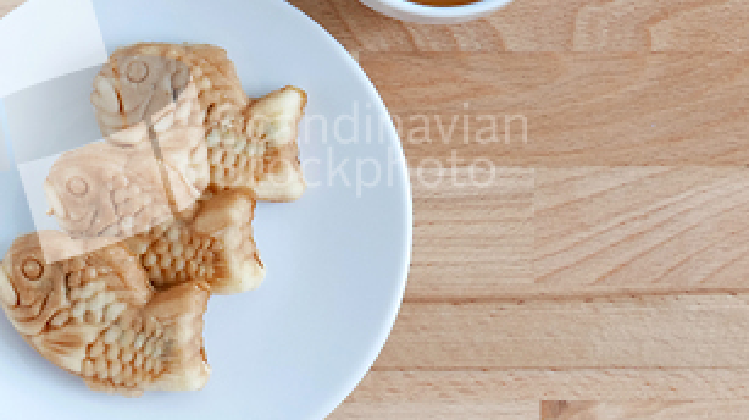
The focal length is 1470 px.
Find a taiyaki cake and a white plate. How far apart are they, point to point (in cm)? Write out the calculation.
Taiyaki cake: at (211, 108), depth ~ 49.3 cm
White plate: at (250, 330), depth ~ 51.1 cm
Gap in the image plane ~ 7.8 cm
Depth gap = 51.1 - 49.3 = 1.8 cm
Total distance = sqrt(gap in the image plane**2 + depth gap**2) = sqrt(7.8**2 + 1.8**2) = 8.0 cm
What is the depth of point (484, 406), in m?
0.536
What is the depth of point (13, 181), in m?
0.512
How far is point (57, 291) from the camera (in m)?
0.491
